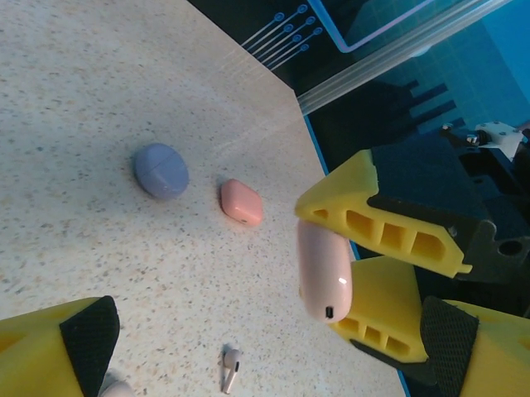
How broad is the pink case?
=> 21 millimeters
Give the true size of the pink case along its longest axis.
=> 38 millimeters
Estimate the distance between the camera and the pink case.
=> 124 millimeters
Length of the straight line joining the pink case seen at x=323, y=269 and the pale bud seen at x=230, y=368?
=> 180 millimeters
